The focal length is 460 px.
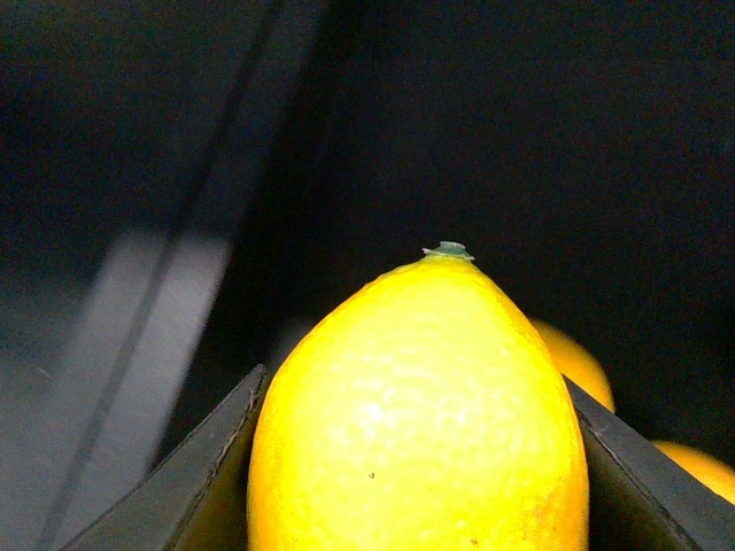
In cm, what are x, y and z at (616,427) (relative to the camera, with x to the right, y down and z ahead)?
(4.2, 2.5, 7.7)

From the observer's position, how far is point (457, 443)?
2.44 inches

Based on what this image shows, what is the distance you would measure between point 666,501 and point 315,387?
0.05m

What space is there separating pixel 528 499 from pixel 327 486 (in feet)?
0.09

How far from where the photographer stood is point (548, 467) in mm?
65

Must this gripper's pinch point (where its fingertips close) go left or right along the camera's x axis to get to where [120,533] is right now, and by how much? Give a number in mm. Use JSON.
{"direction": "left", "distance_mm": 39}

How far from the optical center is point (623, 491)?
0.07 meters

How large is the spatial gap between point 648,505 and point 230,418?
0.07 metres

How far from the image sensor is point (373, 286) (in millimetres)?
83

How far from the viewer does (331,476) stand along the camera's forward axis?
0.06 metres

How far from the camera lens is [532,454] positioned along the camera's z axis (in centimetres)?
6.4

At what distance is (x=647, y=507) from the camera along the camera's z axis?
65mm

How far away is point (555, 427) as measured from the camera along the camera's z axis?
6.8 centimetres

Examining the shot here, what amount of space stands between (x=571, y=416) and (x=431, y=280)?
34 mm

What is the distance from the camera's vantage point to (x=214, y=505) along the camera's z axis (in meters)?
0.07

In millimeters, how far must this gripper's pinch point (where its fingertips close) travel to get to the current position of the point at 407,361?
34

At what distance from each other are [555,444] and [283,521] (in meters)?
0.04

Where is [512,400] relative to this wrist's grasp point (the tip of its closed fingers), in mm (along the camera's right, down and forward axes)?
(13, -5, -34)

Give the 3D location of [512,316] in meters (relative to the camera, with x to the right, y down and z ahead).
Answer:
(0.025, 0.006, 0.080)

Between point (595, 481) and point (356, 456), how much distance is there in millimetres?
43

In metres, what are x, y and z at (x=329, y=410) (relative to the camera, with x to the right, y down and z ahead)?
(-0.006, 0.019, 0.067)
